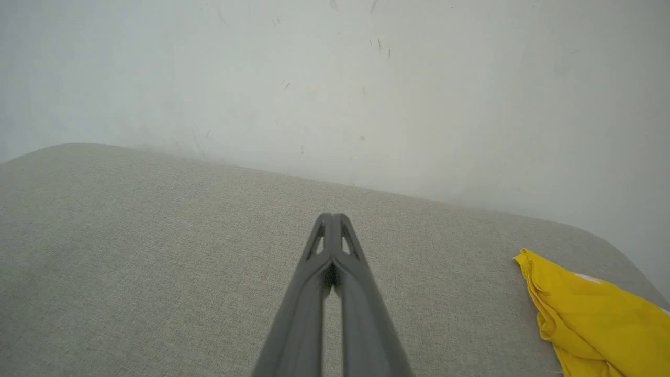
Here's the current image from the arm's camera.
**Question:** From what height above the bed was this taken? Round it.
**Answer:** It's 0.21 m up.

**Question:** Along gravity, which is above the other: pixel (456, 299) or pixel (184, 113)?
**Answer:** Pixel (184, 113) is higher.

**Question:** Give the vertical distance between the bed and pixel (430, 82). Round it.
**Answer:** It's 0.16 m up.

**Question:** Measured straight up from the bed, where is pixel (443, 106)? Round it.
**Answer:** Its height is 0.13 m.

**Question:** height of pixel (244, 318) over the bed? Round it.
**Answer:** It's 0.00 m up.

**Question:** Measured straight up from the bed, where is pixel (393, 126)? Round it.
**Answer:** Its height is 0.08 m.

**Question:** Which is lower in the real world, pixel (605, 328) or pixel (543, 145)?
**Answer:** It's pixel (605, 328).

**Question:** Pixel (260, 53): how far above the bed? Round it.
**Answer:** Its height is 0.17 m.

